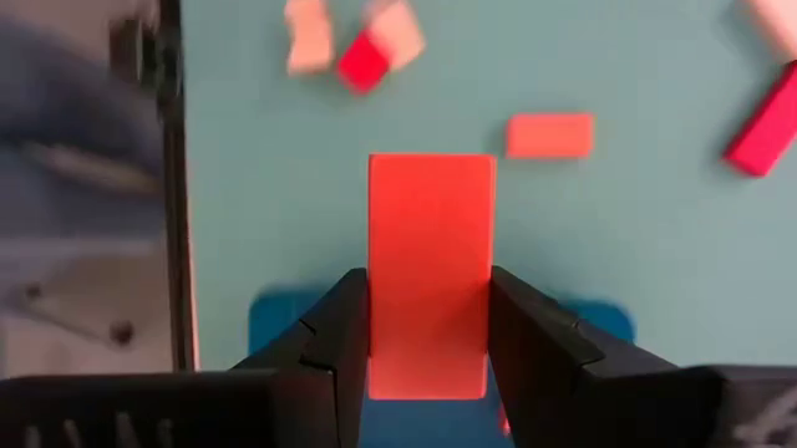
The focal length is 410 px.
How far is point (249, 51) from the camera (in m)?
0.343
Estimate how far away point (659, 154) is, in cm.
31.4
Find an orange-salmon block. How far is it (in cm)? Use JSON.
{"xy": [543, 136], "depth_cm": 30.9}
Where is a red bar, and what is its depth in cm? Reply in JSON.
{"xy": [430, 191], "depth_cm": 10.1}
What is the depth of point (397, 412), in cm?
33.5
